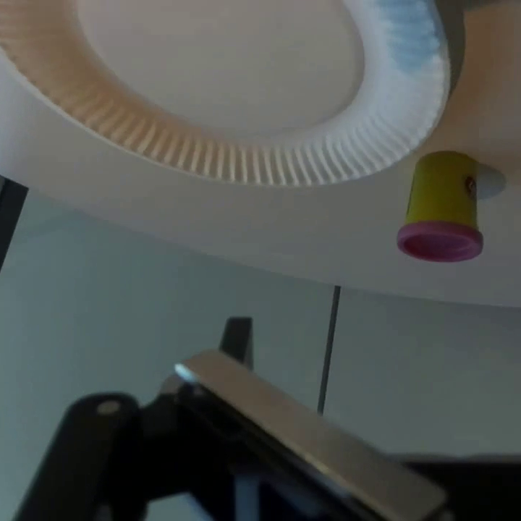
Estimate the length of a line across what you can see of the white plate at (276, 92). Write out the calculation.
Actual span ≈ 21.2 cm
Edges: (38, 92), (448, 92)
Apparent span = 448 − 38 = 410 px
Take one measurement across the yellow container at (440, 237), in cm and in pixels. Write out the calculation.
Actual span ≈ 6.7 cm
Edges: (440, 152), (440, 261)
Apparent span = 261 − 152 = 109 px
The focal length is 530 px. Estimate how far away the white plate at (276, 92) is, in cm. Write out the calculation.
Distance from the camera = focal length × actual span / apparent span = 530 × 21.2 / 410 = 27.4 cm
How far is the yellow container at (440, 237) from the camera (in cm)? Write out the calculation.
Distance from the camera = focal length × actual span / apparent span = 530 × 6.7 / 109 = 32.6 cm
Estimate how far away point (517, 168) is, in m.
0.330
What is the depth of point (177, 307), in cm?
101.7
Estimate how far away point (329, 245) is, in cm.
51.5
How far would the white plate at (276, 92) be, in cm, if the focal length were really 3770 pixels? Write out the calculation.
Distance from the camera = focal length × actual span / apparent span = 3770 × 21.2 / 410 = 194.9 cm
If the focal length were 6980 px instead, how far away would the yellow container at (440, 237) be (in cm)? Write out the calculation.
Distance from the camera = focal length × actual span / apparent span = 6980 × 6.7 / 109 = 429.0 cm
